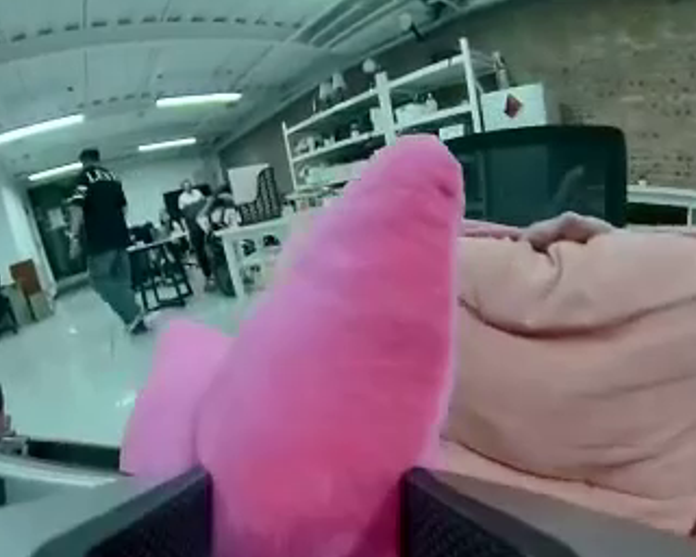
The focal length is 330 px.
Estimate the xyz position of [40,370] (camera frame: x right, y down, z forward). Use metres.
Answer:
(-2.679, 0.758, 2.078)

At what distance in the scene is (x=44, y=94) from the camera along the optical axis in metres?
2.692

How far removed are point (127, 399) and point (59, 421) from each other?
45.8cm

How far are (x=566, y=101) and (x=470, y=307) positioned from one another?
3193 millimetres

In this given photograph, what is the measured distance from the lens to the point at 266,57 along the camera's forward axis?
3766mm

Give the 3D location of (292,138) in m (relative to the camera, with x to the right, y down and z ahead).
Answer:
(-0.808, -2.148, 4.799)

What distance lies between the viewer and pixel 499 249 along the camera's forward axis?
0.299 m

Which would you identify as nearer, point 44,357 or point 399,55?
point 44,357

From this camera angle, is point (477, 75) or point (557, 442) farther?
point (477, 75)

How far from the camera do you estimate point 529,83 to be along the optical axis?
8.586 ft

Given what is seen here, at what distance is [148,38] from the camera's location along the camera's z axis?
7.910ft

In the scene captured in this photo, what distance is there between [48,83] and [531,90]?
4.688m

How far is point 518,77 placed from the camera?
2.664 meters

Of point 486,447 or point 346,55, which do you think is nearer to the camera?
point 486,447

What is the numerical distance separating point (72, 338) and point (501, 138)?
397.8cm

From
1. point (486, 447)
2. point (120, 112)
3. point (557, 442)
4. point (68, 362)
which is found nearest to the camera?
point (557, 442)

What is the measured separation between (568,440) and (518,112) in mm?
2729

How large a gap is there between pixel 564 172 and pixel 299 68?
4960mm

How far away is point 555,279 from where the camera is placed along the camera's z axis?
10.09 inches

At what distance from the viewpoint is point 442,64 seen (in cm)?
256.5

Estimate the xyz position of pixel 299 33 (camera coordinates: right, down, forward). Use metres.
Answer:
(-0.467, -2.664, 3.138)

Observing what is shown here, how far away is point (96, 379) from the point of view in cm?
184.9

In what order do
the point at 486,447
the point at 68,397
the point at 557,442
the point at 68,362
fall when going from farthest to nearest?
the point at 68,362
the point at 68,397
the point at 486,447
the point at 557,442
